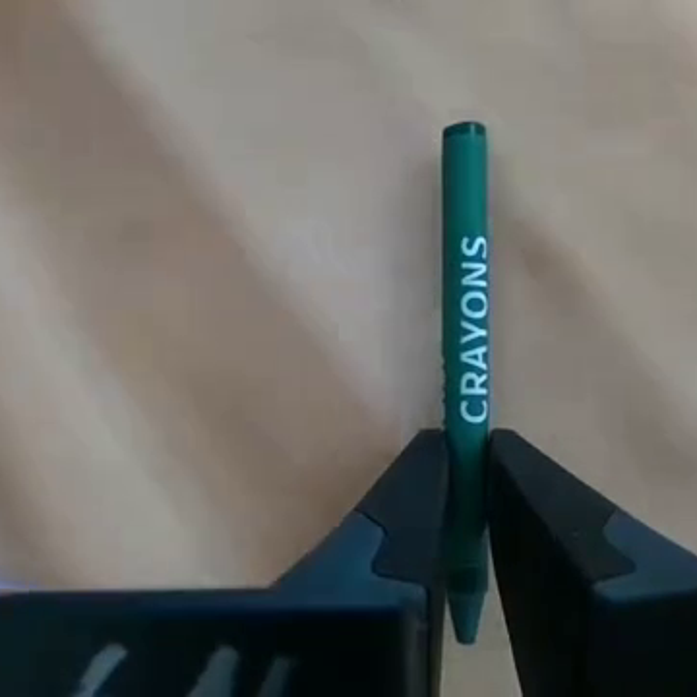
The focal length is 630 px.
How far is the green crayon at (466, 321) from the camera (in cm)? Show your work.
True span: about 8.5 cm
Endpoints: (466, 122), (466, 643)
Apparent span = 643 - 122 = 521 px
Depth = focal length * true span / apparent span = 630 * 8.5 / 521 = 10.3 cm
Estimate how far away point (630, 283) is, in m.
0.11
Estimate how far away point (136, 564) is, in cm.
12.7
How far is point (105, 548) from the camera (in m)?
0.13
